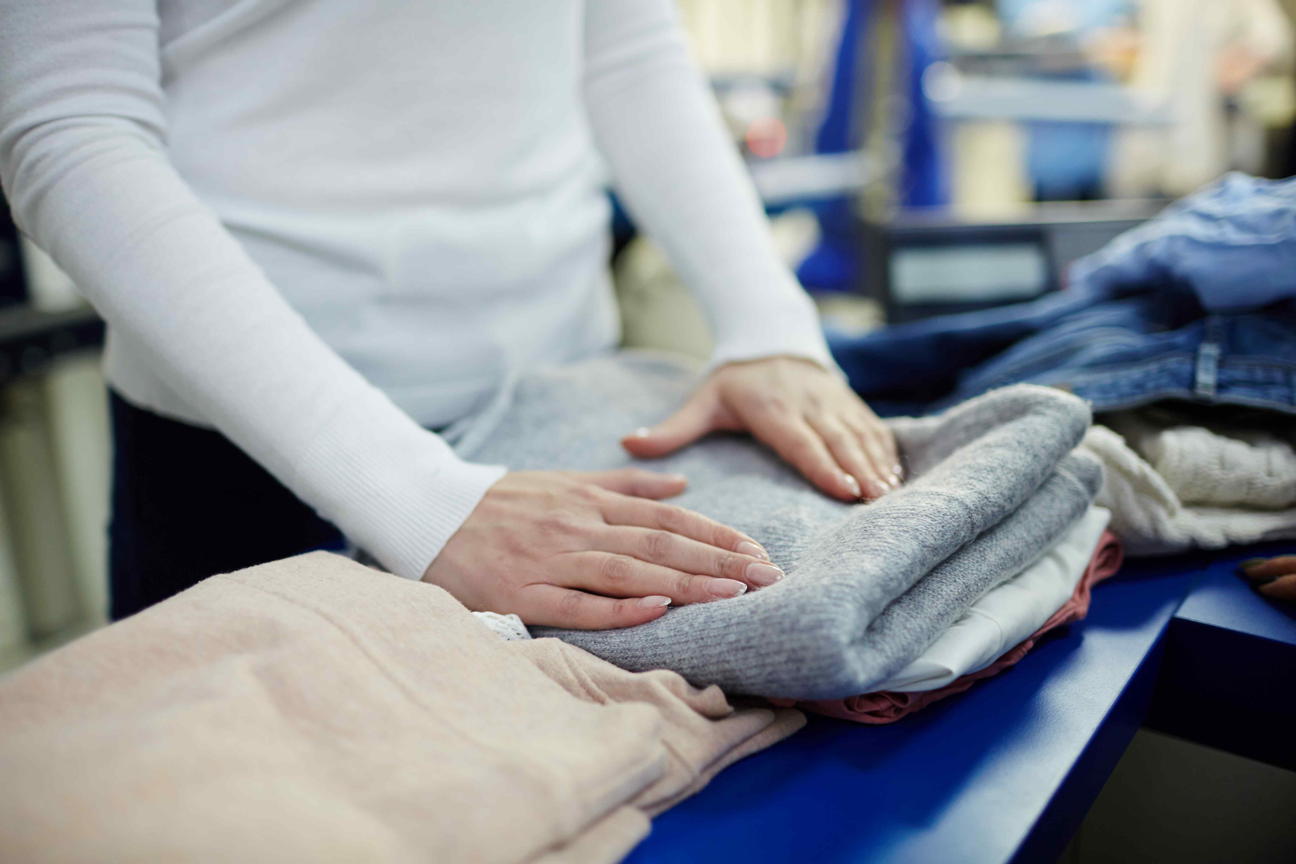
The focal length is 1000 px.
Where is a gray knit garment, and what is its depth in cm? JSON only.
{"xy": [810, 535], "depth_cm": 56.1}
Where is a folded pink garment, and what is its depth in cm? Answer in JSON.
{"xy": [920, 700], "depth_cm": 50.0}
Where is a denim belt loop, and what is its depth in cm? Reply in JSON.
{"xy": [1209, 358], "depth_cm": 66.6}
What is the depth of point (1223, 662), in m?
0.568
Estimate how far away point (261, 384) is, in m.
0.569
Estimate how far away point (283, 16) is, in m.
0.640
